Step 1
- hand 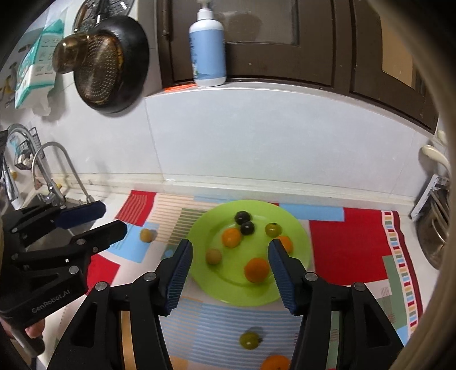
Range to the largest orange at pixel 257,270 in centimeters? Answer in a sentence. Along the camera's viewing axis, the largest orange at pixel 257,270 is 23.3 cm out.
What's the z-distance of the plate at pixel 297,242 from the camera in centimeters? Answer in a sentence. The scene depth at the plate at pixel 297,242 is 29.2 cm.
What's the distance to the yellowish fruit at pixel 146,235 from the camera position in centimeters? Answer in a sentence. The estimated depth of the yellowish fruit at pixel 146,235 from the camera is 31.4 cm.
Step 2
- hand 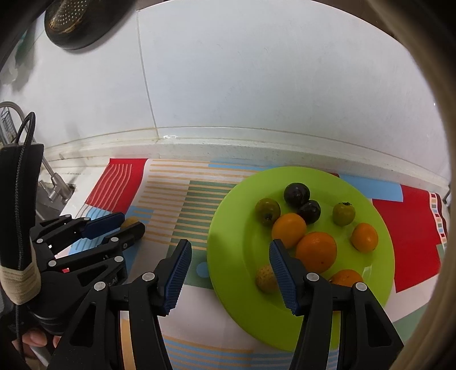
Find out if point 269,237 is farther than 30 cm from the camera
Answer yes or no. no
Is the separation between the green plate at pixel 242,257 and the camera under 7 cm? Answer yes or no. no
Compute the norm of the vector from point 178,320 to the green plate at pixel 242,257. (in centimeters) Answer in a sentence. The estimated distance from the green plate at pixel 242,257 to point 178,320 is 8.7 cm.
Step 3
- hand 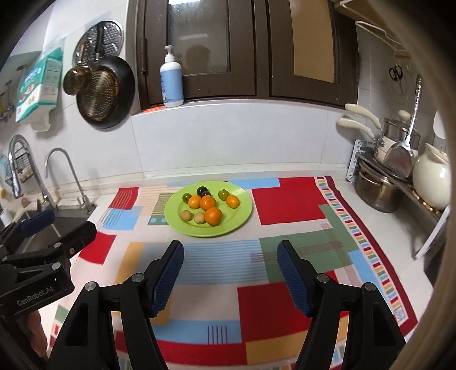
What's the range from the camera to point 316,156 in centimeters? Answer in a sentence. Relative to the camera, point 316,156 sits at a depth of 52.2 cm.
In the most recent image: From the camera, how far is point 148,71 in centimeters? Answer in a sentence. The depth of point 148,71 is 38.9 cm.
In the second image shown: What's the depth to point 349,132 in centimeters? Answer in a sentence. The camera sees point 349,132 at a depth of 19.3 cm.
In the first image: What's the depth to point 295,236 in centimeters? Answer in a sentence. Point 295,236 lies at roughly 30.2 cm from the camera.
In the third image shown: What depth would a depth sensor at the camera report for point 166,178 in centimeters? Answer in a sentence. The camera sees point 166,178 at a depth of 51.7 cm.
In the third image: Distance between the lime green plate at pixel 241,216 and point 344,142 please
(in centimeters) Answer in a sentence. The lime green plate at pixel 241,216 and point 344,142 are 44.4 cm apart.
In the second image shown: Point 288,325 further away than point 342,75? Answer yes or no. no
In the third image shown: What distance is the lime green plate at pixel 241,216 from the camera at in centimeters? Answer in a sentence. The distance from the camera to the lime green plate at pixel 241,216 is 39.5 cm.
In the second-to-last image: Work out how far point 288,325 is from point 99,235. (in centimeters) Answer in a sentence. distance from point 288,325 to point 99,235 is roughly 19.9 cm
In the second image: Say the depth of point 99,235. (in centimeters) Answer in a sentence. The distance from the camera to point 99,235 is 14.2 cm.
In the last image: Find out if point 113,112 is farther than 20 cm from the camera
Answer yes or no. yes
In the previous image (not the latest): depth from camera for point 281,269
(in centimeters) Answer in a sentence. Point 281,269 appears at a camera distance of 8.7 cm.
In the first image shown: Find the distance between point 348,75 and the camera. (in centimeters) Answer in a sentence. In camera coordinates, point 348,75 has a depth of 23.1 cm.
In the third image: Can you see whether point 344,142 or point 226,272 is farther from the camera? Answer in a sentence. Comparing how far point 344,142 and point 226,272 are from the camera, the farther is point 344,142.
